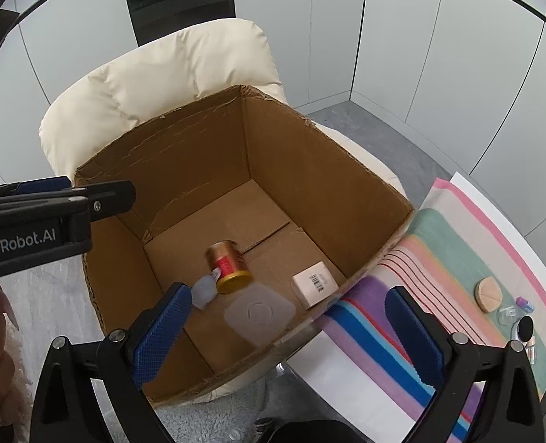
depth reading for the point at (x=290, y=82) - 1.047 metres
the point at (x=126, y=141) distance from lens - 0.264 metres
the point at (x=160, y=136) camera depth - 0.299 metres
d(the point at (x=407, y=133), the point at (x=470, y=218)) - 0.985 metres
